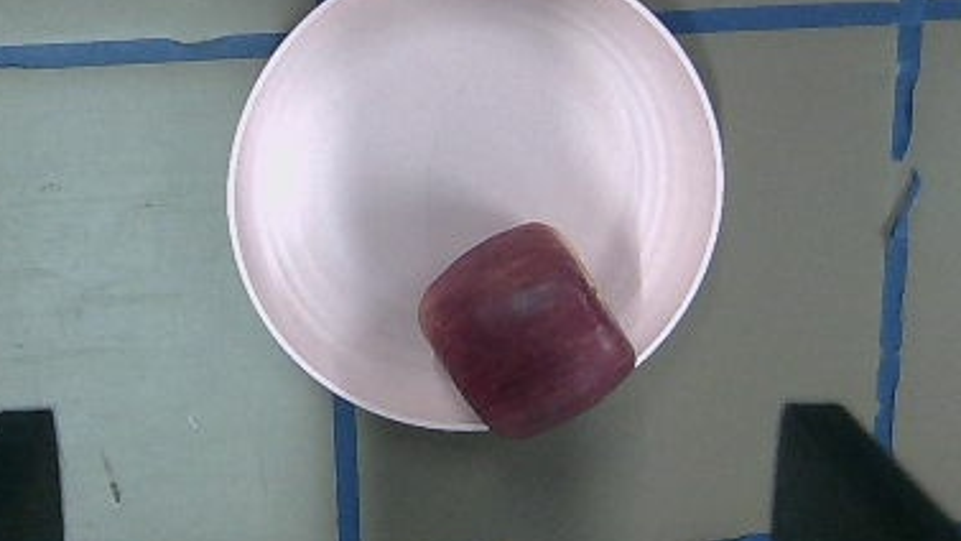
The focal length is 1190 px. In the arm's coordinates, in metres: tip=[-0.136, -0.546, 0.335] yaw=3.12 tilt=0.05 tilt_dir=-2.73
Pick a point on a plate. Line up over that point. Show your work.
Plate: at (475, 93)
Spot straight below the gripper: (338, 94)
Error right in the image ~ 0.056 m
Error up in the image ~ -0.001 m
Image right, in the arm's axes = (cos(yaw), sin(yaw)) = (cos(3.12), sin(3.12)) = (-1.000, 0.022)
Image up, in the arm's axes = (-sin(yaw), cos(yaw)) = (-0.022, -1.000)
Move = error right * image right + error up * image up = 0.056 * (-1.000, 0.022) + (-0.001) * (-0.022, -1.000) = (-0.056, 0.002) m
Target = tip + move = (-0.136, -0.546) + (-0.056, 0.002) = (-0.192, -0.544) m
Distance to move = sqrt((-0.056)**2 + 0.002**2) = 0.056 m
Lined up to begin with (within 0.02 m)? 0.056 >= 0.02, so no
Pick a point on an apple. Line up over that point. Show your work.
Apple: at (521, 327)
Spot straight below the gripper: (338, 94)
Error right in the image ~ 0.063 m
Error up in the image ~ -0.077 m
Image right, in the arm's axes = (cos(yaw), sin(yaw)) = (cos(3.12), sin(3.12)) = (-1.000, 0.022)
Image up, in the arm's axes = (-sin(yaw), cos(yaw)) = (-0.022, -1.000)
Move = error right * image right + error up * image up = 0.063 * (-1.000, 0.022) + (-0.077) * (-0.022, -1.000) = (-0.061, 0.078) m
Target = tip + move = (-0.136, -0.546) + (-0.061, 0.078) = (-0.197, -0.468) m
Distance to move = sqrt((-0.061)**2 + 0.078**2) = 0.099 m
Lined up to begin with (within 0.02 m)? 0.099 >= 0.02, so no
